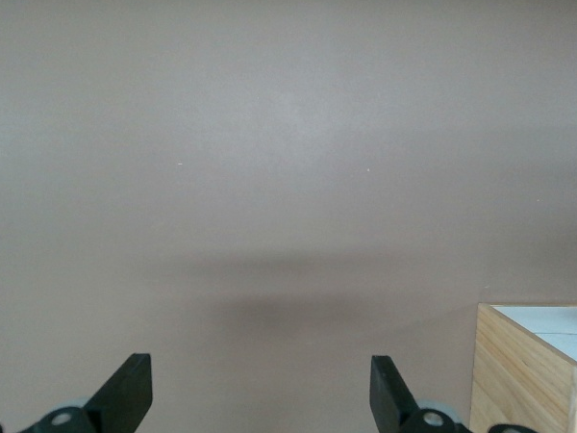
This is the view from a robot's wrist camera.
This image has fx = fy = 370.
Looking through the camera, the spot at pixel (39, 352) is about 22.9 inches away.
The depth of the spot at pixel (227, 348) is 23.0 inches.
The distance from the camera to the spot at pixel (58, 160) is 21.5 inches.
Relative to the camera, the spot at pixel (470, 418) sits at a depth of 22.9 inches.
